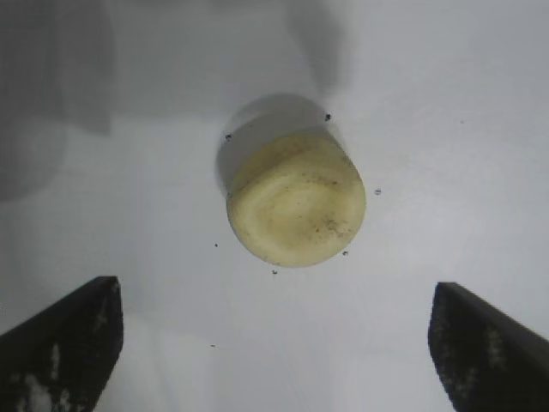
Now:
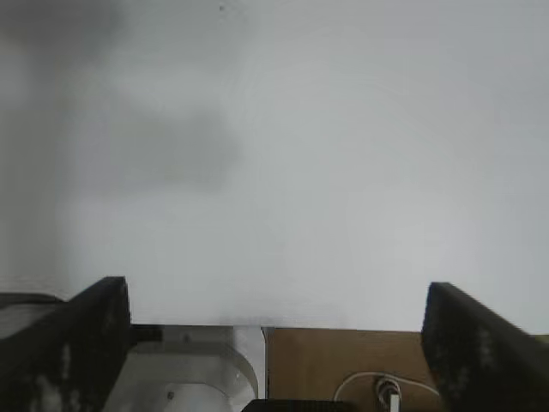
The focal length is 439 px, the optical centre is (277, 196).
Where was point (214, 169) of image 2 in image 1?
out of view
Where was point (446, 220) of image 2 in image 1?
out of view
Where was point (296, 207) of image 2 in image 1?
out of view
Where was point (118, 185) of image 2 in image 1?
out of view
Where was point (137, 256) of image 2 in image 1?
out of view
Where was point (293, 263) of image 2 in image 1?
out of view
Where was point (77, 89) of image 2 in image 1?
hidden
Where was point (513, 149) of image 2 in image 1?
out of view
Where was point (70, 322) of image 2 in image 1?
on the gripper
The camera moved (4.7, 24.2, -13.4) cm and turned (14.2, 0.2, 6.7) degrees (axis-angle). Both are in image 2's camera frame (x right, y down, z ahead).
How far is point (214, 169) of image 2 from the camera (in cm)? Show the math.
In image 1: out of view, so can't triangulate
Depth ≈ 34.8 cm
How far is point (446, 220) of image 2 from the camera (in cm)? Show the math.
In image 1: out of view, so can't triangulate
Depth ≈ 34.5 cm
